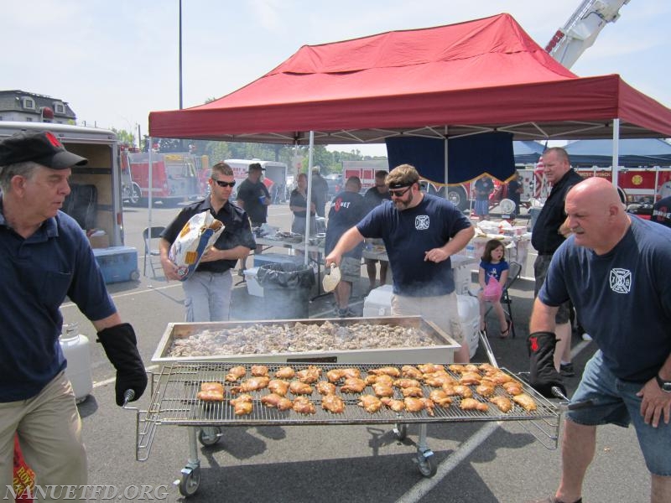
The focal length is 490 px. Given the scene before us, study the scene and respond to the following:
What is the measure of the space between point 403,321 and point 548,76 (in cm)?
303

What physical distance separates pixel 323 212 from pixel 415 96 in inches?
304

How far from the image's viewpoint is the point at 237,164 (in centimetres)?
2641

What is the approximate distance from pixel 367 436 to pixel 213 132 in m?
4.57

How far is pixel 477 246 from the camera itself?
828cm

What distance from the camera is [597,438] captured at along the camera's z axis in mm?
3748

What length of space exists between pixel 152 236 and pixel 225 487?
7.95m

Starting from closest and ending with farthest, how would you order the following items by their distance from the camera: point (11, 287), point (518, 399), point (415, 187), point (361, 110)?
point (11, 287) → point (518, 399) → point (415, 187) → point (361, 110)

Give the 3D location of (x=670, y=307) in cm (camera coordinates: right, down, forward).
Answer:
(152, 25, 224)

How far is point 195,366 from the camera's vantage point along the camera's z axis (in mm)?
3072

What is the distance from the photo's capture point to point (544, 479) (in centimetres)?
321

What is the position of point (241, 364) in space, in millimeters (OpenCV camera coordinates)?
(-623, 745, 3256)

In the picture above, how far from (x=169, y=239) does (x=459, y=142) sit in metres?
6.11

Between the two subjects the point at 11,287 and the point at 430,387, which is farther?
the point at 430,387

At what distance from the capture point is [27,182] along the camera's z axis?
2.00 meters

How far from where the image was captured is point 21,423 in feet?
6.93

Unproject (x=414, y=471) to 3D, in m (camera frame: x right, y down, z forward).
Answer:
(0.53, 1.47, 3.29)

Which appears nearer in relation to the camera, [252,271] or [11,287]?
[11,287]

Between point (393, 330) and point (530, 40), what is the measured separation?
4.63 metres

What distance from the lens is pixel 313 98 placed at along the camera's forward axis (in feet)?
20.4

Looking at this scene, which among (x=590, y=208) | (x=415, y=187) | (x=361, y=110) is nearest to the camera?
(x=590, y=208)

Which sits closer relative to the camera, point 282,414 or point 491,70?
point 282,414

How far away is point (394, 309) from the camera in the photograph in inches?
170
